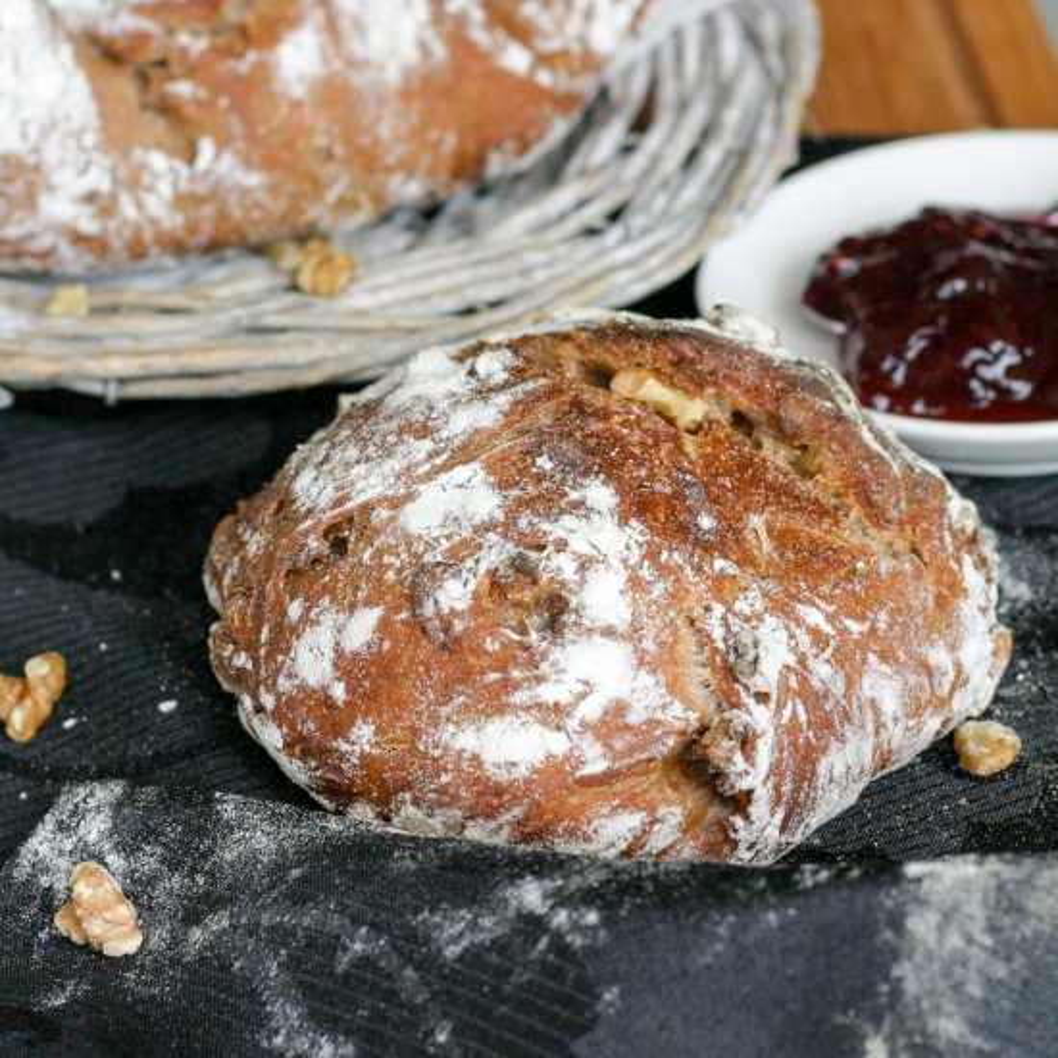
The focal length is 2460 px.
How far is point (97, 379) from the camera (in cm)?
67.7
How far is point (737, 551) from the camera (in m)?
0.53
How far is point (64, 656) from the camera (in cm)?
62.0
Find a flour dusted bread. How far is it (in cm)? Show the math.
Pixel: (604, 597)
Edge pixels: (212, 597), (991, 591)
Size in pixels = √((991 − 212)² + (597 − 591)²) = 779 px
Physical size ≈ 17.0 cm
Depth = focal length × physical size ÷ size in pixels = 2460 × 17.0 ÷ 779 = 53.7 cm
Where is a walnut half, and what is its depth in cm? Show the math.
Pixel: (660, 397)
Edge pixels: (614, 376), (706, 416)
Size in pixels = √((706 − 614)² + (416 − 376)²) = 100 px
Physical size ≈ 2.3 cm
Depth = focal length × physical size ÷ size in pixels = 2460 × 2.3 ÷ 100 = 56.6 cm
